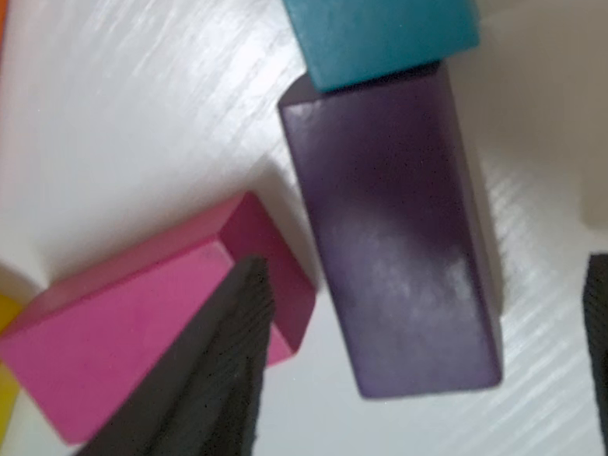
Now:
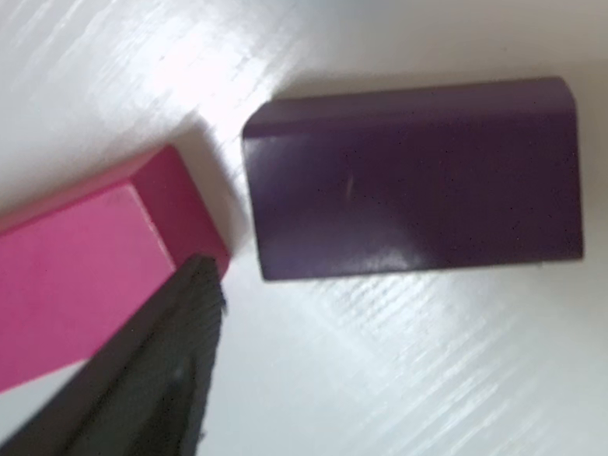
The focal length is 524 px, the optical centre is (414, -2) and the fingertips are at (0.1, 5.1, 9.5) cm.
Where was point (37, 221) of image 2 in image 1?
[135, 276]
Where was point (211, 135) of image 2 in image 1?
[284, 178]
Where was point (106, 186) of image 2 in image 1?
[195, 242]
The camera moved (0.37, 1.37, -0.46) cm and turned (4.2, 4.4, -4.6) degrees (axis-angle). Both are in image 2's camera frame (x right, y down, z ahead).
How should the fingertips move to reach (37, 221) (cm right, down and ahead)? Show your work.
Match in image 1: (135, 276)
Lens distortion: small
Without the rotation = (135, 276) rotated by (-4.2, -4.4, 4.6) degrees = (42, 315)
Parallax in y = 315 - 221 = 94 px
Pixels from centre = 315 - (-2) = 317 px
Depth = (focal length * move down - pixels from centre * move ahead) / parallax = (524 * 1.37 - 317 * (-0.46)) / 94 = (717.88 - (-145.82)) / 94 = 863.7 / 94 = 9.2 cm
Right of the camera: about -6.6 cm
Down from the camera: about 3.7 cm
From the fingertips = (right, down, depth) - fingertips = (-6.6, 3.7, 9.2) - (0.1, 5.1, 9.5) = (-6.7, -1.4, -0.3) cm
Is that point where the fingertips would close? no
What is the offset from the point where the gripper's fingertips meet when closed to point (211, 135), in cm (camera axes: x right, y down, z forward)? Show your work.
Match in image 1: (284, 178)
Lens distortion: small
Without the rotation = (284, 178) rotated by (-4.2, -4.4, 4.6) degrees = (220, 214)
Parallax in y = 214 - 135 = 79 px
Pixels from centre = 214 - (-2) = 216 px
Depth = (focal length * move down - pixels from centre * move ahead) / parallax = (524 * 1.37 - 216 * (-0.46)) / 79 = (717.88 - (-99.36)) / 79 = 817.24 / 79 = 10.3 cm
Right of the camera: about -4.0 cm
Down from the camera: about 2.5 cm
From the fingertips = (right, down, depth) - fingertips = (-4.0, 2.5, 10.3) - (0.1, 5.1, 9.5) = (-4.1, -2.6, 0.8) cm
Is that point where the fingertips would close? no
